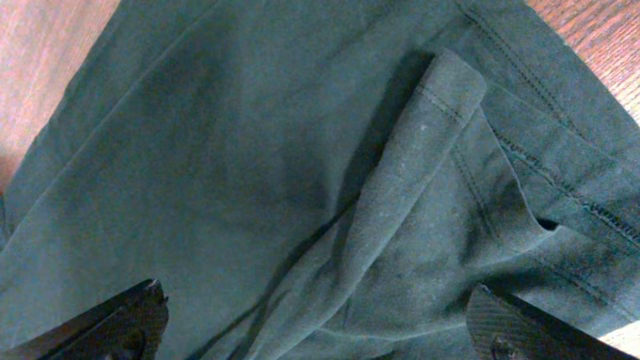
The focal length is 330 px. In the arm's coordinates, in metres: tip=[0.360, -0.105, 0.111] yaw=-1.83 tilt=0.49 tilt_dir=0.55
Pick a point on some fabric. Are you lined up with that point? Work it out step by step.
Fabric: pixel (323, 160)
Where the gripper would land: (381, 224)
Offset right in the image ~ -0.042 m
Offset up in the image ~ 0.035 m
Image right, in the arm's axes = (cos(yaw), sin(yaw)) = (cos(-1.83), sin(-1.83)) = (-0.256, -0.967)
Image up, in the arm's axes = (-sin(yaw), cos(yaw)) = (0.967, -0.256)
Move = offset right * image right + offset up * image up = -0.042 * (-0.256, -0.967) + 0.035 * (0.967, -0.256) = (0.045, 0.032) m
Goal = tip + move = (0.360, -0.105) + (0.045, 0.032) = (0.405, -0.073) m
Distance to move = sqrt(0.045**2 + 0.032**2) = 0.055 m
Lined up (within 0.02 m)? 0.055 >= 0.02, so no
